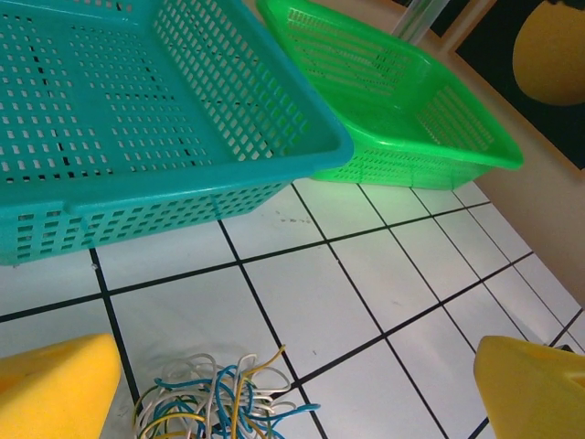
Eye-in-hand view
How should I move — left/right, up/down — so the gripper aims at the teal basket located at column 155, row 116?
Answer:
Left: 131 mm, then up: 10 mm
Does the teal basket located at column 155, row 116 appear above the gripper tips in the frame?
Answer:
Yes
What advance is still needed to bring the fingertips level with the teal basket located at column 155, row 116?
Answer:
About 280 mm
